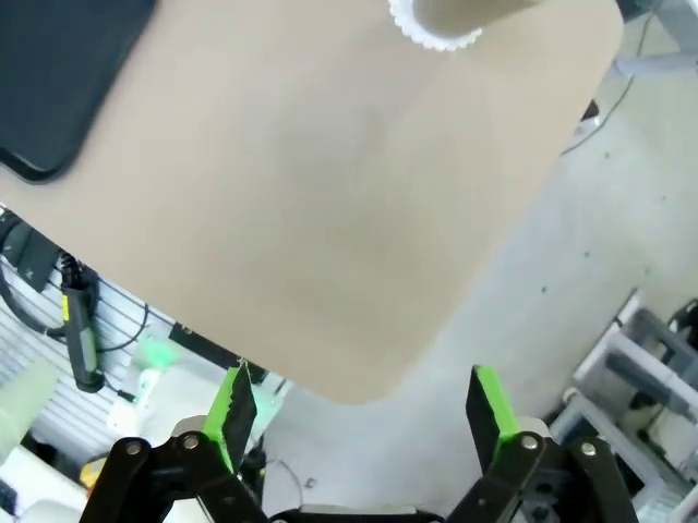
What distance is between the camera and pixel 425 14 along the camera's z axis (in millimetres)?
301

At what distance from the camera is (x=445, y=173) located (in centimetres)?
36.7

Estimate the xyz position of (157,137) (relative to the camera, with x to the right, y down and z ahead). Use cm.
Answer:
(-18.4, -12.7, 33.0)

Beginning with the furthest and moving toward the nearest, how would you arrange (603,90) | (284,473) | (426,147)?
(284,473) → (603,90) → (426,147)

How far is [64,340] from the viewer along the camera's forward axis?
0.528m

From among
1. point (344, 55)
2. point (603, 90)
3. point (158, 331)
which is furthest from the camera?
point (603, 90)

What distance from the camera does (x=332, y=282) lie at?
390mm

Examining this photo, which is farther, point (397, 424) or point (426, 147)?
point (397, 424)

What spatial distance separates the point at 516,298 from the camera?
1.346 metres

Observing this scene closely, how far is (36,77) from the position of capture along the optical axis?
0.289m

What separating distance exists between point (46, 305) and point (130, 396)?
0.681 feet

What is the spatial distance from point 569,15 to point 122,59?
1.546ft

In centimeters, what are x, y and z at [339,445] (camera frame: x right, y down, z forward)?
(-4.3, 69.0, 146.5)

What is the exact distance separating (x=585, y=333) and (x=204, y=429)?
1694mm

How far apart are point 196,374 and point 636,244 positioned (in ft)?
5.437

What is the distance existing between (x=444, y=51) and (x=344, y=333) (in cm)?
30.2

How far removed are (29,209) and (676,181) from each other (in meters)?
2.076

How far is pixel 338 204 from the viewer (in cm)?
36.7

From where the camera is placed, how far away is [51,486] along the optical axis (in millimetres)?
457

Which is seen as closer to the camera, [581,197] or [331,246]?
[331,246]

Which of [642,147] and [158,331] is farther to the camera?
[642,147]

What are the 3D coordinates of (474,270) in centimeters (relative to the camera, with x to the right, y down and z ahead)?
(13.1, -0.1, 40.1)

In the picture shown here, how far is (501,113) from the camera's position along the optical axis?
0.353 metres
